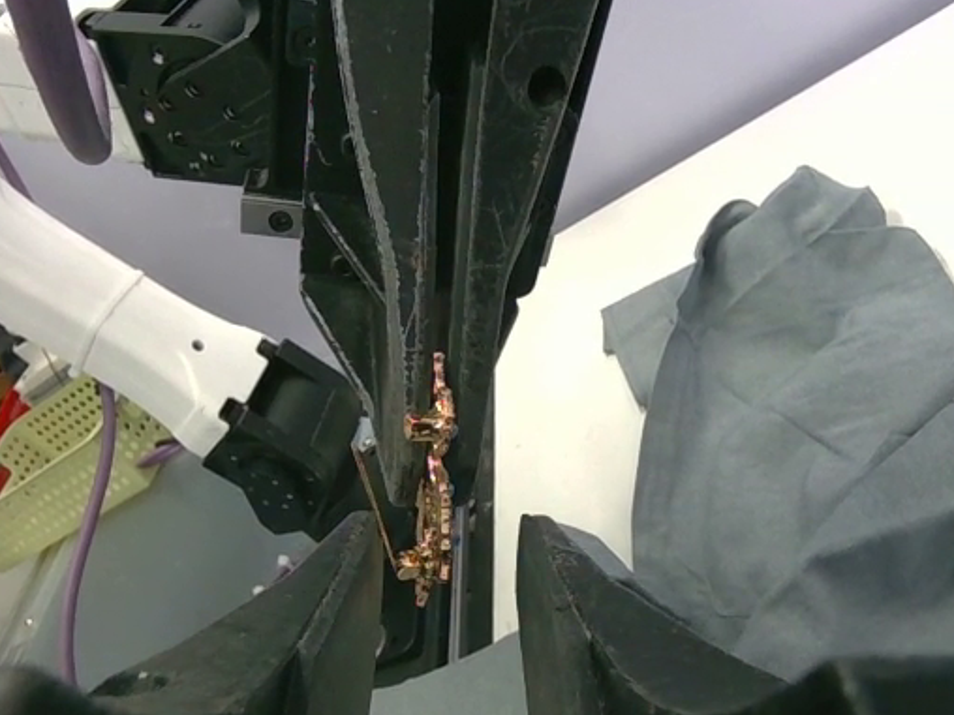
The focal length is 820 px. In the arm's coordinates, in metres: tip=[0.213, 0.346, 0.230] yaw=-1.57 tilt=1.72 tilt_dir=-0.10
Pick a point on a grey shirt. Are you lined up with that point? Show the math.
Grey shirt: pixel (883, 513)
Going straight down, the gripper lands at: (449, 528)
Offset right in the picture ≈ 0.070 m
Offset up in the picture ≈ 0.104 m
Picture right, in the arm's axes = (cos(yaw), sin(yaw)) = (cos(-1.57), sin(-1.57)) = (0.001, -1.000)
Picture up, in the arm's axes = (-sin(yaw), cos(yaw)) = (1.000, 0.001)
Move = offset right × picture right + offset up × picture up = 0.070 × (0.001, -1.000) + 0.104 × (1.000, 0.001) = (0.104, -0.070) m
Goal = tip + move = (0.213, 0.346) + (0.104, -0.070) = (0.317, 0.276) m
Length of the move = √(0.104² + (-0.070)²) = 0.125 m
Lined up (within 0.02 m)? 0.125 ≥ 0.02, so no
